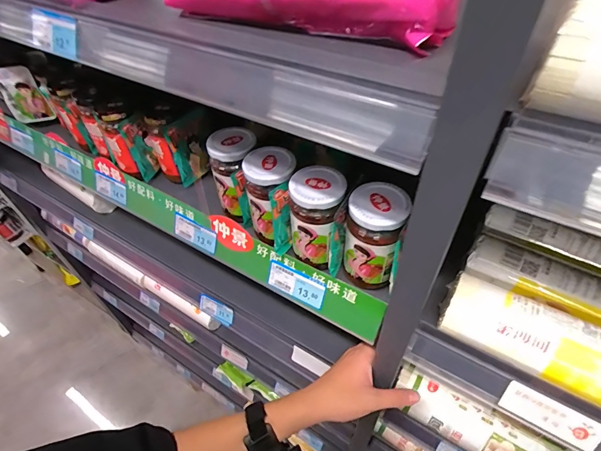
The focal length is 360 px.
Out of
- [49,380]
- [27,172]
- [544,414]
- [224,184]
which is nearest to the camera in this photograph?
[544,414]

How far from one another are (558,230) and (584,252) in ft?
0.10

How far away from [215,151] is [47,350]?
6.072 ft

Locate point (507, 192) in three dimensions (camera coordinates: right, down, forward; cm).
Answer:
(12.3, -2.0, 21.5)

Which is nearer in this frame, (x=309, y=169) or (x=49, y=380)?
(x=309, y=169)

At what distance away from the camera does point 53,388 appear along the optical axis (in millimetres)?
1664

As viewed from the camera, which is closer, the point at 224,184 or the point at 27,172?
the point at 224,184

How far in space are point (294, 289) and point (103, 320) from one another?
1.67 metres

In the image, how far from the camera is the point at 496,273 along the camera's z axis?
0.36 meters

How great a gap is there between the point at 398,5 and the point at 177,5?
0.20m

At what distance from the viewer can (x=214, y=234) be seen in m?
0.49

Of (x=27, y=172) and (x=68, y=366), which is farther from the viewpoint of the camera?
(x=68, y=366)

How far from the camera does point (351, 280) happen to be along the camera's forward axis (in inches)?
16.58

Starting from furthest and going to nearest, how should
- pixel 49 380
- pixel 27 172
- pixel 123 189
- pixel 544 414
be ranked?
pixel 49 380, pixel 27 172, pixel 123 189, pixel 544 414

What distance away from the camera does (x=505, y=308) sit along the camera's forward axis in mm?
331

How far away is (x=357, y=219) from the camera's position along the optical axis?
0.34 metres

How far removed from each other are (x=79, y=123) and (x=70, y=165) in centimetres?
9.1

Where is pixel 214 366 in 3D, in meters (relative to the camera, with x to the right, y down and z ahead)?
(-0.278, 0.458, 1.179)

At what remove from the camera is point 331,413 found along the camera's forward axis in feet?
1.43

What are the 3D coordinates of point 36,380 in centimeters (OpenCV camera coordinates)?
(-121.9, 71.8, 167.7)

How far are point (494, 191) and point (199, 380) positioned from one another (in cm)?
157.5

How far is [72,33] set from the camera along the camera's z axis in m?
0.35

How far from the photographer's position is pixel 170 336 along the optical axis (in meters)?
1.24
